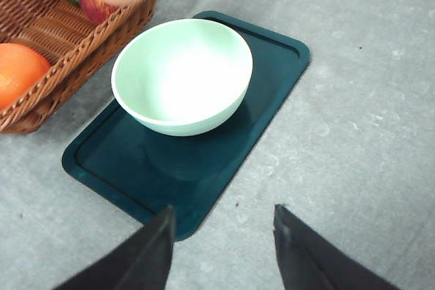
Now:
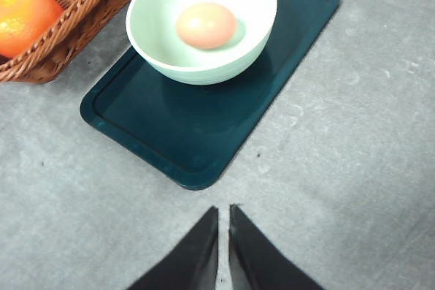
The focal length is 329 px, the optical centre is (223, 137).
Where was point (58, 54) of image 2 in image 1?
[43, 106]
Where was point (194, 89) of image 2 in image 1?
[176, 140]
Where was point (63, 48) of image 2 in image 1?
[48, 101]
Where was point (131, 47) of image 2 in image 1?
[114, 100]
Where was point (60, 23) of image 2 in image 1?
[46, 78]
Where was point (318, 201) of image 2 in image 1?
hidden
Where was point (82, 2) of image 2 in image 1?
[68, 59]
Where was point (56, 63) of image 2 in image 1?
[40, 115]
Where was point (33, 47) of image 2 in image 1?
[19, 102]
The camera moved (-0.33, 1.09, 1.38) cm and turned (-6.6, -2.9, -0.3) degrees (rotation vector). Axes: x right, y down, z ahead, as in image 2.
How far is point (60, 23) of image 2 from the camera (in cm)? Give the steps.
In image 1: (46, 78)
Lens distortion: small
With the camera's turn undone = (46, 78) rotated by (6.6, 2.9, 0.3) degrees = (63, 39)
Disparity in y = 39 - 23 = 16 px
Pixels from centre = 39 - 137 = -98 px
Depth = (focal length * move down - pixels from centre * move ahead) / disparity = (329 * 1.09 - (-98) * 1.38) / 16 = (358.61 - (-135.24)) / 16 = 493.85 / 16 = 30.9 cm
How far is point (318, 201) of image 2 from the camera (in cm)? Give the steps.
In image 1: hidden, so can't triangulate
Depth by eye: about 27.1 cm
